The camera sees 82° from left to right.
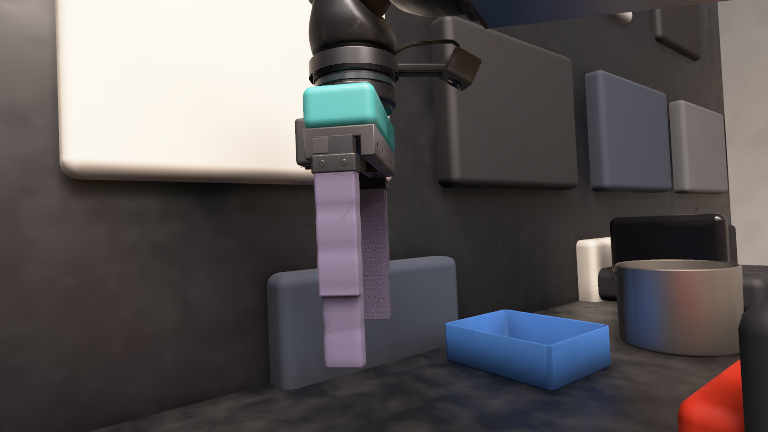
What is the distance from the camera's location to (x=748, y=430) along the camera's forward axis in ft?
0.82

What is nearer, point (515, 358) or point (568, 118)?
point (515, 358)

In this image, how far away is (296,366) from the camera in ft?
1.69

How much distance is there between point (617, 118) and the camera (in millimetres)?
1044

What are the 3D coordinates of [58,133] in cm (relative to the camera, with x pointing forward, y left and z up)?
(42.0, 30.8, 7.8)

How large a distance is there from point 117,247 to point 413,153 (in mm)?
422

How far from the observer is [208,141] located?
46.5 cm

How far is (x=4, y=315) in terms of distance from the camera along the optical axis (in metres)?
0.39

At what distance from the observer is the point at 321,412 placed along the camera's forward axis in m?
0.44

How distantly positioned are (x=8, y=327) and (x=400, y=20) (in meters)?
0.62

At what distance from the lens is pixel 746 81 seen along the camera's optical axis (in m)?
4.15

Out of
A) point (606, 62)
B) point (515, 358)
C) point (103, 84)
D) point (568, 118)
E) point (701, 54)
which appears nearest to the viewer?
point (103, 84)

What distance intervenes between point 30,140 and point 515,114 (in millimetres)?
694

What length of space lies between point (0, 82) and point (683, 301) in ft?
2.54

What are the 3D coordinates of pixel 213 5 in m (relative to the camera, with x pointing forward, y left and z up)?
(0.475, 0.183, 0.226)

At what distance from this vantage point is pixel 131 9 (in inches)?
16.79

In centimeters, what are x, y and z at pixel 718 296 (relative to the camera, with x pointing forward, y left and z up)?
(55.2, -41.6, -10.0)

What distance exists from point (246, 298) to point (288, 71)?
0.27 m

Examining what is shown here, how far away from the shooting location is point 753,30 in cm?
410.3

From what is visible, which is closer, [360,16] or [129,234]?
[360,16]

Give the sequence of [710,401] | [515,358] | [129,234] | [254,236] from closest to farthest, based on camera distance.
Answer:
[710,401]
[129,234]
[515,358]
[254,236]

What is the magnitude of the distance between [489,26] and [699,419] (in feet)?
0.98

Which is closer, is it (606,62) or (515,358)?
(515,358)
